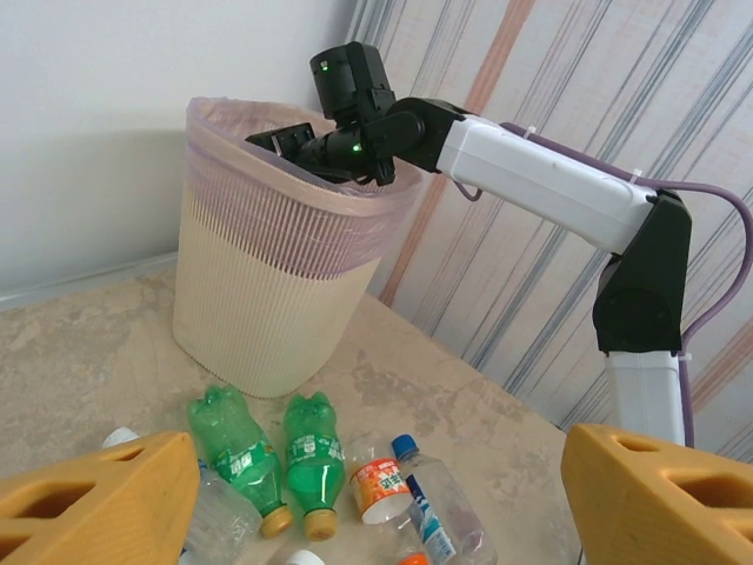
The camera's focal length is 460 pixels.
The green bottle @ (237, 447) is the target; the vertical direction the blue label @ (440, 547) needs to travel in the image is up.
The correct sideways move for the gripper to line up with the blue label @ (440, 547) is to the right.
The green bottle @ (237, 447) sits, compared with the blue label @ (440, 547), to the left in the photo.
